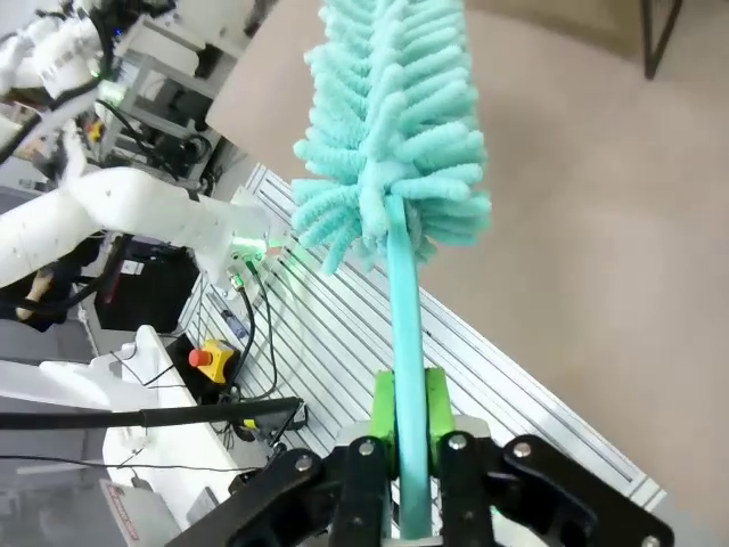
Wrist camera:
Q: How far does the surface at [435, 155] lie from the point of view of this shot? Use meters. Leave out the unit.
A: 0.143
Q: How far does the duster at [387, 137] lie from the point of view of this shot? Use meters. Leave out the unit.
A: 0.142
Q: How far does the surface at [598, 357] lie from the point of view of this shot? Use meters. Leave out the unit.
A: 0.374
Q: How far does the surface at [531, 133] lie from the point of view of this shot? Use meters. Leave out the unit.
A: 0.435
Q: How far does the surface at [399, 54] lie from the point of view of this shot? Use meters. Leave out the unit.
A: 0.152
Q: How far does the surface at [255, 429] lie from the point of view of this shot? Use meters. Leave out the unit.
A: 0.757
